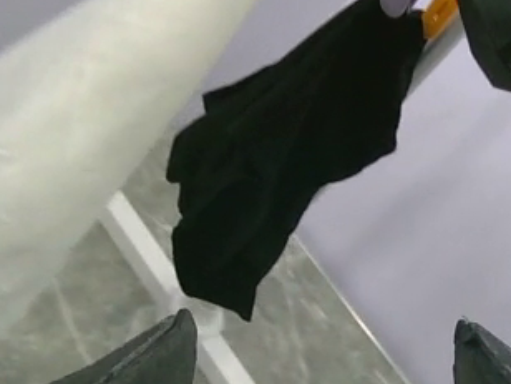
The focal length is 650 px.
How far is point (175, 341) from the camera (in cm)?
13.3
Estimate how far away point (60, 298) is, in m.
0.538
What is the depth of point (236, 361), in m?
0.609
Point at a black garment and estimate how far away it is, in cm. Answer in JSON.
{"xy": [302, 125], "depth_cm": 33.2}
